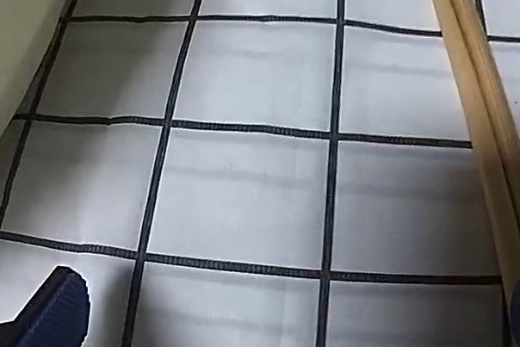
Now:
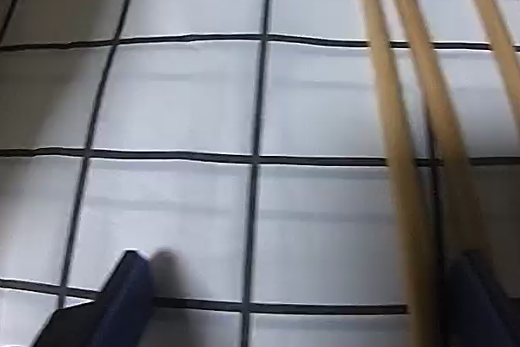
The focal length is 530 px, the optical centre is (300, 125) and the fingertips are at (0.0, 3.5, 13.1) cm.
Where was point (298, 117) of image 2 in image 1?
[372, 98]
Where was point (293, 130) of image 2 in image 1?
[368, 110]
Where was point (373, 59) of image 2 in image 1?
[439, 48]
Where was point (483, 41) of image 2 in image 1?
out of view
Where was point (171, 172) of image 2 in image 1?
[251, 145]
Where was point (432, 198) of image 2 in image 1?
[492, 179]
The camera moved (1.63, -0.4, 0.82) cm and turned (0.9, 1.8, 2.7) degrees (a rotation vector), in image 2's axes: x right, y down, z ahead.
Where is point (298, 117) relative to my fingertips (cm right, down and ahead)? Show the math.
Same point in image 1: (372, 98)
Lens distortion: small
Corrected for the turn = (372, 98) rotated by (-0.9, -1.8, -2.7) degrees = (354, 103)
Shift in x = 354 - 298 = 56 px
Pixels from centre = 354 - 300 = 54 px
Depth = (focal length * move right - pixels from centre * move ahead) / shift = (530 * 1.63 - 54 * 0.82) / 56 = (863.9 - 44.28) / 56 = 819.62 / 56 = 14.6 cm
Right of the camera = (x - centre x) * depth / focal length = (298 - 300) * 14.6 / 530 = -0.1 cm
Down from the camera = (y - centre y) * depth / focal length = (117 - 125) * 14.6 / 530 = -0.2 cm
Offset = (right, down, depth) - fingertips = (-0.1, -0.2, 14.6) - (0.0, 3.5, 13.1) = (-0.1, -3.7, 1.5) cm
Would closing now pinch that exact spot? no
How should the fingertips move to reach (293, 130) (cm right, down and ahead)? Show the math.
Same point in image 1: (368, 110)
Lens distortion: small
Corrected for the turn = (368, 110) rotated by (-0.9, -1.8, -2.7) degrees = (351, 116)
Shift in x = 351 - 293 = 58 px
Pixels from centre = 351 - 300 = 51 px
Depth = (focal length * move right - pixels from centre * move ahead) / shift = (530 * 1.63 - 51 * 0.82) / 58 = (863.9 - 41.82) / 58 = 822.08 / 58 = 14.2 cm
Right of the camera = (x - centre x) * depth / focal length = (293 - 300) * 14.2 / 530 = -0.2 cm
Down from the camera = (y - centre y) * depth / focal length = (130 - 125) * 14.2 / 530 = 0.1 cm
Offset = (right, down, depth) - fingertips = (-0.2, 0.1, 14.2) - (0.0, 3.5, 13.1) = (-0.2, -3.4, 1.1) cm
Would closing now pinch that exact spot? no
